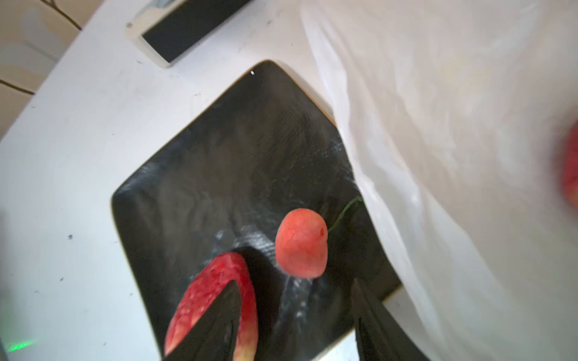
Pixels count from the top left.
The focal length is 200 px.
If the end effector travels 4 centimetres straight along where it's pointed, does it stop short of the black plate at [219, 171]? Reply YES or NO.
YES
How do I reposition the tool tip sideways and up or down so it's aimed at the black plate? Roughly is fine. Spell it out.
Left seven centimetres and up one centimetre
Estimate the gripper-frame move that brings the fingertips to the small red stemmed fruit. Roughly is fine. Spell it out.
Right one centimetre, up zero centimetres and forward three centimetres
